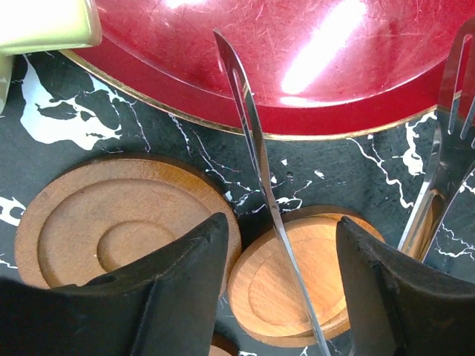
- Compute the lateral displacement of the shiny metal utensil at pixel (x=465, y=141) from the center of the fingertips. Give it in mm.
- My estimate is 85 millimetres right.
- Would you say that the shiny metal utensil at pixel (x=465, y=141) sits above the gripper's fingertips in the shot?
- Yes.
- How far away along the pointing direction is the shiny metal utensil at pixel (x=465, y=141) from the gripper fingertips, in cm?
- Around 2.6 centimetres to go.
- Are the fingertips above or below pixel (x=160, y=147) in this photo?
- The fingertips appear below pixel (x=160, y=147) in the photo.
